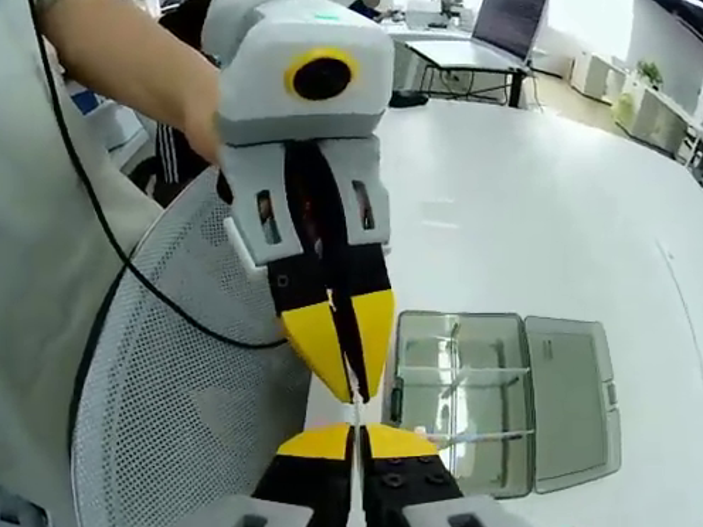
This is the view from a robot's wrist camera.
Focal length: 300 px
(1) What is the distance between the camera and the box located at (457, 371) (centimeters)?
Solution: About 25.6 centimetres
(2) Tell me how far it is between the box located at (457, 371) and point (141, 245). Use centimeters.
Solution: About 29.9 centimetres
(3) Quick one: depth of point (384, 115) (centimeters)?
Solution: About 60.7 centimetres
(4) Please tell me the depth of point (374, 336) as seen from the camera. Use centimeters.
Solution: About 12.5 centimetres
(5) How much distance separates the camera from point (141, 245) (centimeters)?
Solution: About 19.6 centimetres
(6) What depth would a depth sensor at the camera report for point (508, 356) (centimeters)?
Solution: About 25.1 centimetres
(7) Is the separation between point (172, 211) and the camera under 40 centimetres?
Solution: Yep
(8) Is point (584, 400) nearer than 10 centimetres to the camera or not?
Solution: Nope
